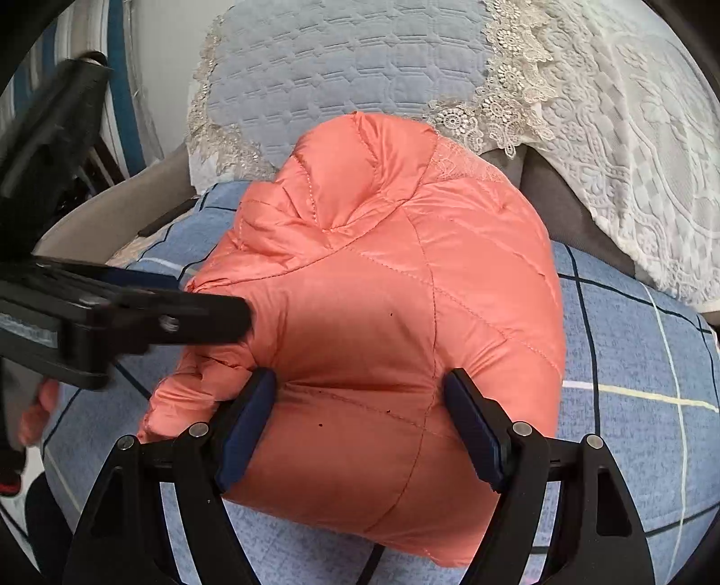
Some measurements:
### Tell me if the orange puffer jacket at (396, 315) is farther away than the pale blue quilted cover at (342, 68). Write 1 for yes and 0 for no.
0

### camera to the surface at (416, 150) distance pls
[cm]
Approximately 16.4 cm.

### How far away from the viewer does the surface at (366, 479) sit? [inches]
Around 3.5 in.

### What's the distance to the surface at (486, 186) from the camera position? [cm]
Roughly 17.0 cm.

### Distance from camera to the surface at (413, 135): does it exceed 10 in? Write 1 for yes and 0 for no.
0

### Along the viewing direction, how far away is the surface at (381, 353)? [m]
Its depth is about 0.109 m.

